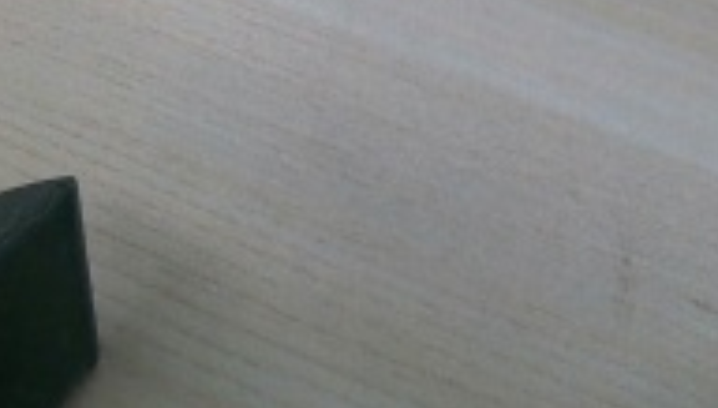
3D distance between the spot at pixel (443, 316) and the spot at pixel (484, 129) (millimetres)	27
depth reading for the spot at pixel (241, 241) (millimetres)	105
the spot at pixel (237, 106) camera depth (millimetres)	113
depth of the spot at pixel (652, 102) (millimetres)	110
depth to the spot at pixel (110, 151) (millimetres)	111
